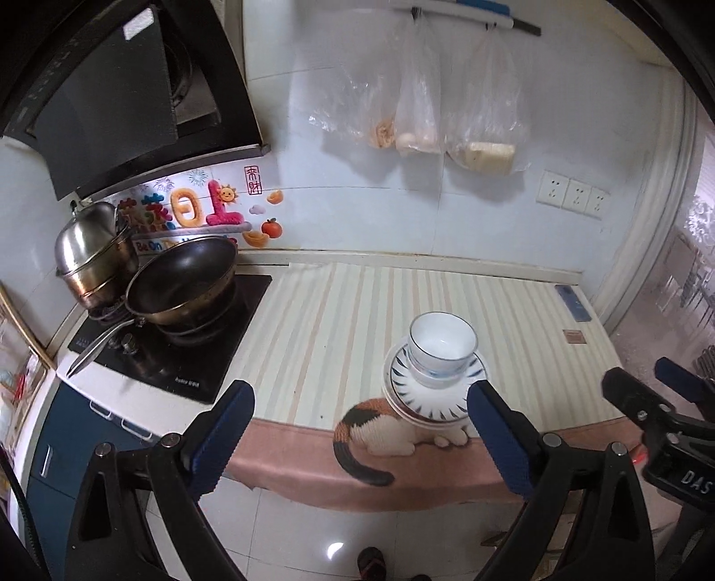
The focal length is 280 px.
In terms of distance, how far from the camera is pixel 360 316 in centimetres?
63.0

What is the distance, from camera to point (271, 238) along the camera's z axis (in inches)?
29.43

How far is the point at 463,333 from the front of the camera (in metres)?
0.444

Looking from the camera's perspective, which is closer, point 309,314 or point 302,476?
point 302,476

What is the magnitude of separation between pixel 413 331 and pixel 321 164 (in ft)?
1.446

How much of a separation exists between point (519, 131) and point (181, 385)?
34.25 inches

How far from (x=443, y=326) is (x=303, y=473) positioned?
34.3 centimetres

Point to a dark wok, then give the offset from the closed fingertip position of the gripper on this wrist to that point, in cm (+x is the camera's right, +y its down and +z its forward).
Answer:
(183, 282), offset (-46.5, -9.1, 48.5)

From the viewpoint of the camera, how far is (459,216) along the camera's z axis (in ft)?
2.101

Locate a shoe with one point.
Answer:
(371, 563)

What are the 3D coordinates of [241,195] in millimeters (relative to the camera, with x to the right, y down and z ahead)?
(-321, -292, 654)

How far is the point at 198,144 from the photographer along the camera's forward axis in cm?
46.3

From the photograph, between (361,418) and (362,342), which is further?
(362,342)

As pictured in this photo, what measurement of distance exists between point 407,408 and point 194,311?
17.53 inches

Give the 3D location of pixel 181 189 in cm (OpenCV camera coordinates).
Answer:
(-52.8, -33.7, 63.4)

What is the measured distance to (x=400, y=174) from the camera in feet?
1.925

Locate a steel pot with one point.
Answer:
[90,250]

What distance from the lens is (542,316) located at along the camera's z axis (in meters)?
0.616

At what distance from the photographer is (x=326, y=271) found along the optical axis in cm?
75.2
